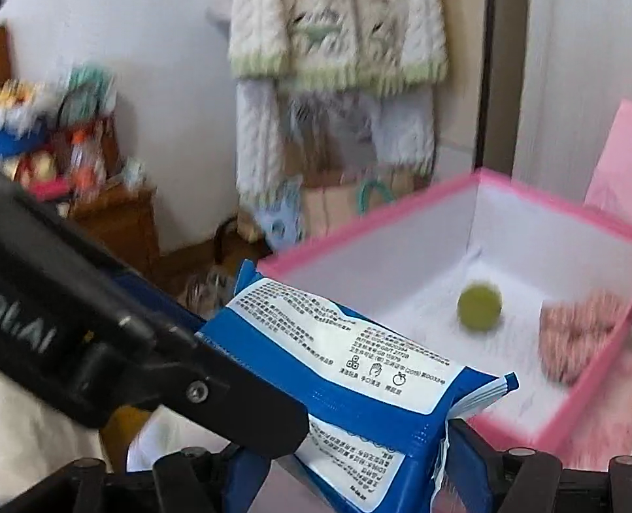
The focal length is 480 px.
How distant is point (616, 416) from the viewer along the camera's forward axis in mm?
330

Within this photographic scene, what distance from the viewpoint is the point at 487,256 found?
510mm

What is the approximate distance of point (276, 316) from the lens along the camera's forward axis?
159mm

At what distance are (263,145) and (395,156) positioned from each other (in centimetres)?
42.8

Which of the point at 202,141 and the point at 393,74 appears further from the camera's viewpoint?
the point at 202,141

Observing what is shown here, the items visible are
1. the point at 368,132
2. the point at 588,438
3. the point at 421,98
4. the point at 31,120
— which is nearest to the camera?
the point at 588,438

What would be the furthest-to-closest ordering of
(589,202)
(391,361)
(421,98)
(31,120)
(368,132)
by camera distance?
1. (368,132)
2. (421,98)
3. (31,120)
4. (589,202)
5. (391,361)

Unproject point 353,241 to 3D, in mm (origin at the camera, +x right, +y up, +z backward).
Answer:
(29, 11, -378)

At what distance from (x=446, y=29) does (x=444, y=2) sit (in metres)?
0.08

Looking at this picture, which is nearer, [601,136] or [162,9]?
[601,136]

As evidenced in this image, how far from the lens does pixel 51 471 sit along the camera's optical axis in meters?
0.63

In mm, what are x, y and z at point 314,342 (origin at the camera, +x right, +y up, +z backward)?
(0, -26, -149)

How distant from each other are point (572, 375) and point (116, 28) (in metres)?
1.54

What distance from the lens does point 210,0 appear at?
1.47 m

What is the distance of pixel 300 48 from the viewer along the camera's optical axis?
3.464 ft

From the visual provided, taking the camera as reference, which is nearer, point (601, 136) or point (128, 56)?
point (601, 136)

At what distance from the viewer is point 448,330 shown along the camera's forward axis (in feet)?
1.42

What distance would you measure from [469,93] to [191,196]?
3.350 ft

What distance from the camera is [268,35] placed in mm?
988

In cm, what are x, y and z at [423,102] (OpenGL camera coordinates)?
(29.6, 44.5, -132.2)

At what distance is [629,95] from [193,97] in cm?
132.8

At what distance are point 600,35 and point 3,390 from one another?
136.6 centimetres

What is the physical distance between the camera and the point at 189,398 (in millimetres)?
95
